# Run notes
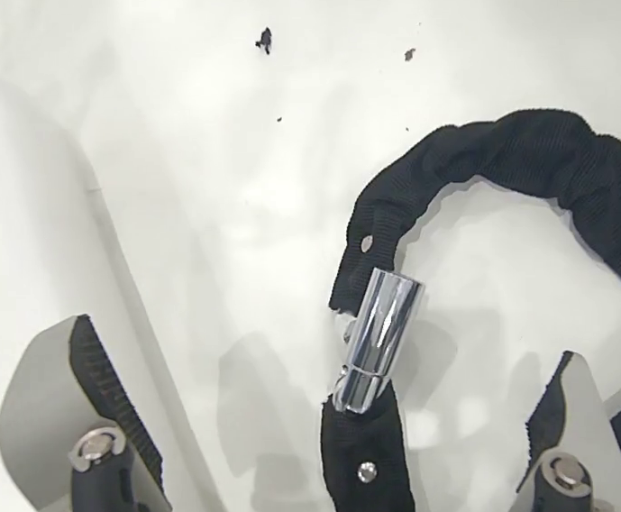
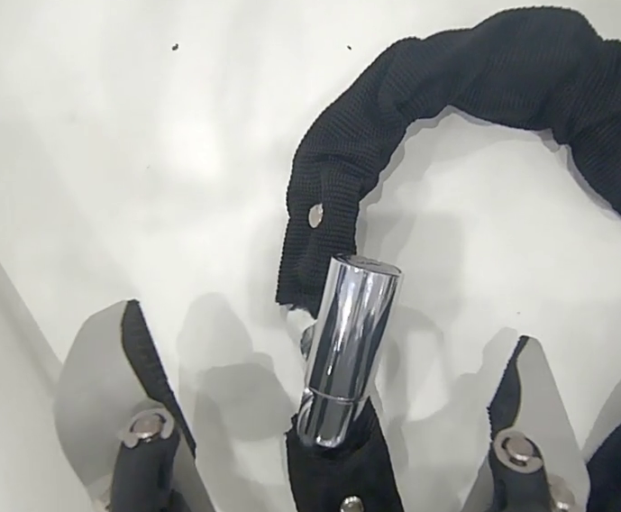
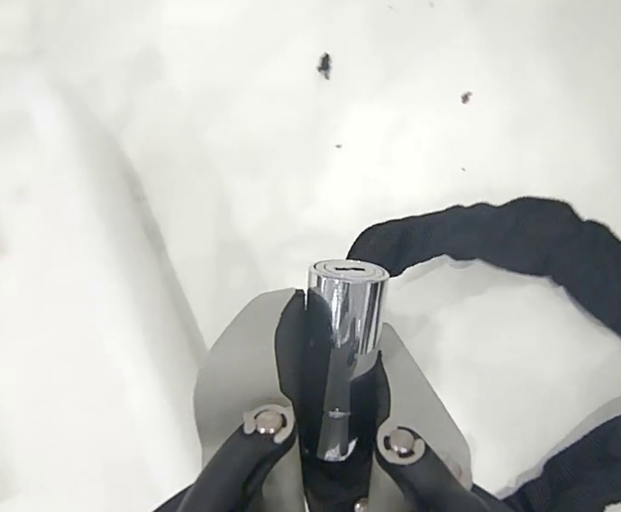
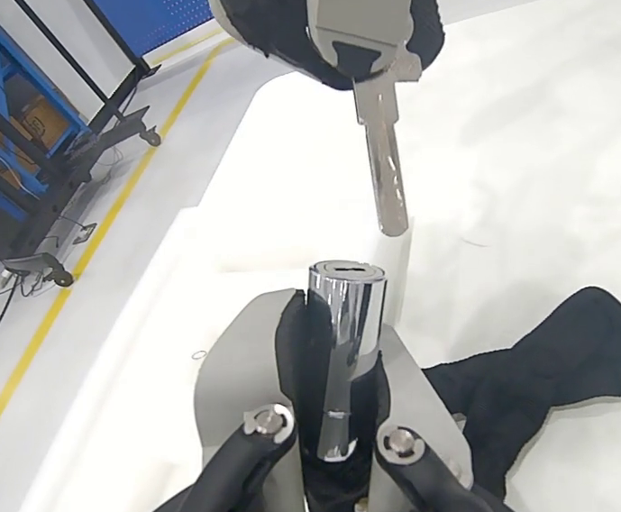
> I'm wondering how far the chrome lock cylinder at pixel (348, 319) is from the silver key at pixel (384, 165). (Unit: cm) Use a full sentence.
The direct distance between the silver key at pixel (384, 165) and the chrome lock cylinder at pixel (348, 319) works out to 4.0cm.
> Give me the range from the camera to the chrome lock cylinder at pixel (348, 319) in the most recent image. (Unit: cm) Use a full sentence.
The estimated depth of the chrome lock cylinder at pixel (348, 319) in the most recent image from the camera is 9.9cm.
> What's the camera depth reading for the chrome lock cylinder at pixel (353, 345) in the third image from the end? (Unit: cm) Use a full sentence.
The chrome lock cylinder at pixel (353, 345) in the third image from the end appears at a camera distance of 9.9cm.
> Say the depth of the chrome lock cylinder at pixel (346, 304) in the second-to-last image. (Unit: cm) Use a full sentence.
The chrome lock cylinder at pixel (346, 304) in the second-to-last image sits 9.5cm from the camera.
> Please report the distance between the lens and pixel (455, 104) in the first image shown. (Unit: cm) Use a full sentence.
The range from the camera to pixel (455, 104) in the first image shown is 19.8cm.
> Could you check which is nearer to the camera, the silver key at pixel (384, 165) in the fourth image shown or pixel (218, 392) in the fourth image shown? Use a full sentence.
Comparing how far the silver key at pixel (384, 165) in the fourth image shown and pixel (218, 392) in the fourth image shown are from the camera, the nearer is pixel (218, 392) in the fourth image shown.
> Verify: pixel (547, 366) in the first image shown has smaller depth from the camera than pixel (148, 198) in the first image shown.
yes
